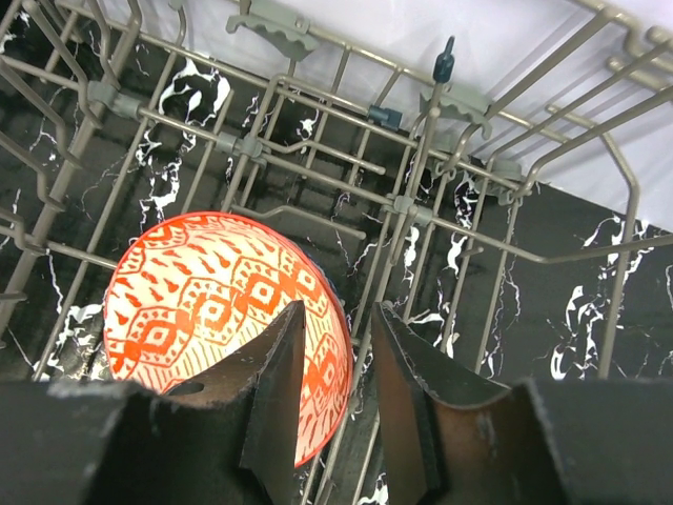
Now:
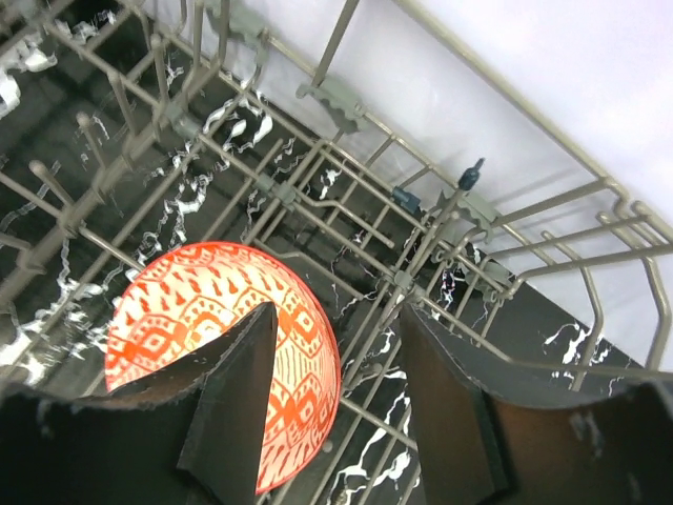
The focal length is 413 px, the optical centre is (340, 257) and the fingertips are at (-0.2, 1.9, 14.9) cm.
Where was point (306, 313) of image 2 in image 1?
[304, 271]
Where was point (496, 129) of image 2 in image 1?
[466, 1]
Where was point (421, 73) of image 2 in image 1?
out of view
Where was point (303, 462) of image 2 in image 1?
[330, 429]
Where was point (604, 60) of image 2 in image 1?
out of view
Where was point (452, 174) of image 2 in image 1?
[428, 69]
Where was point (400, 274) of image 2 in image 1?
[399, 199]
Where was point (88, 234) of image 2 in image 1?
[60, 247]
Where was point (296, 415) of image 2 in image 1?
[320, 380]
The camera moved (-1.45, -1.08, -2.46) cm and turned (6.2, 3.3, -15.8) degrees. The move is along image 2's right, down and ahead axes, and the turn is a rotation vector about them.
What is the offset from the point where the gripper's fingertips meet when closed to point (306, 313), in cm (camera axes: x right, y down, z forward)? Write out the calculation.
Match in image 1: (304, 271)
Lens distortion: small
Corrected for the turn = (304, 271) rotated by (-6.2, -3.3, 15.8) degrees = (271, 302)
Parallax in x = 271 - 306 = -35 px
Pixels from centre = 271 - 340 = -69 px
Depth = (focal length · move right - pixels from centre · move ahead) / parallax = (413 · (-1.45) - (-69) · (-2.46)) / (-35) = (-598.85 - 169.74) / (-35) = -768.59 / (-35) = 22.0 cm
Right of the camera = (x - centre x) · depth / focal length = (306 - 340) · 22.0 / 413 = -1.8 cm
Down from the camera = (y - centre y) · depth / focal length = (313 - 257) · 22.0 / 413 = 3.0 cm
From the fingertips = (right, down, depth) - fingertips = (-1.8, 3.0, 22.0) - (-0.2, 1.9, 14.9) = (-1.6, 1.1, 7.1) cm
Between the fingers? no
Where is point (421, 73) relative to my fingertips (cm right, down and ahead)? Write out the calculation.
Match in image 1: out of view, so can't triangulate
Estimated depth ≈ 22.1 cm
Right of the camera = (x - centre x) · depth / focal length = (421 - 340) · 22.1 / 413 = 4.3 cm
Down from the camera = (y - centre y) · depth / focal length = (73 - 257) · 22.1 / 413 = -9.8 cm
From the fingertips = (right, down, depth) - fingertips = (4.3, -9.8, 22.1) - (-0.2, 1.9, 14.9) = (4.5, -11.7, 7.2) cm
Between the fingers? no
